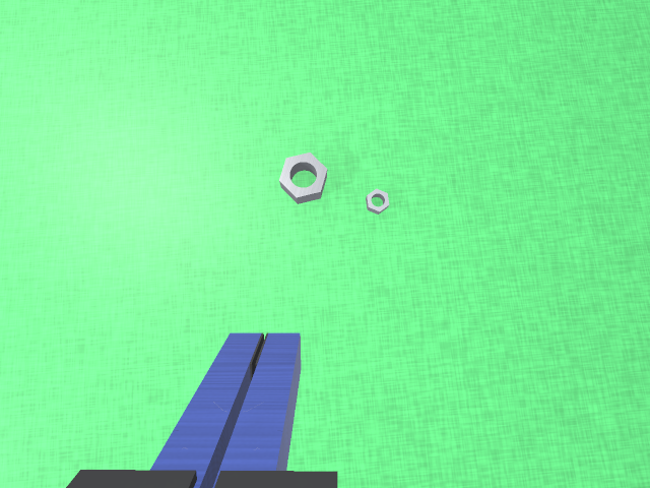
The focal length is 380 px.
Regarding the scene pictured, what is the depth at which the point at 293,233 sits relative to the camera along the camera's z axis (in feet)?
0.95

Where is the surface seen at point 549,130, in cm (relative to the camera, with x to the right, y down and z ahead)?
(18.4, -9.2, 30.7)

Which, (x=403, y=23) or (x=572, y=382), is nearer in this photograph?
(x=572, y=382)

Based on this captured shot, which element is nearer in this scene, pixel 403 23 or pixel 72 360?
pixel 72 360

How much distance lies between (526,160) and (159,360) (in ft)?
1.05

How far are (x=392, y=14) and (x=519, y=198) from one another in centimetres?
19.0

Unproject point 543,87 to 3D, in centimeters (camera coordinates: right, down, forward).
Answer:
(18.3, -13.0, 31.5)

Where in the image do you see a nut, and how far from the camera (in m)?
[380, 195], 0.290 m

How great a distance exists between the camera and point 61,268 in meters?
0.28

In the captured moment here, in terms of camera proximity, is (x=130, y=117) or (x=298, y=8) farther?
(x=298, y=8)

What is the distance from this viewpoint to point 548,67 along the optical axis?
31.8 cm

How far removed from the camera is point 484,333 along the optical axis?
0.28m

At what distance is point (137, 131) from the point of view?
0.30 m

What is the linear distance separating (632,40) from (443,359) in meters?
0.32

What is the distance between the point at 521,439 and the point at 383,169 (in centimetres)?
21.9

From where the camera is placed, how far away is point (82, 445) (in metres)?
0.26

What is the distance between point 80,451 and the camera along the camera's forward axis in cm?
26.0

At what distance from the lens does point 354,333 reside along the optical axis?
0.28 meters
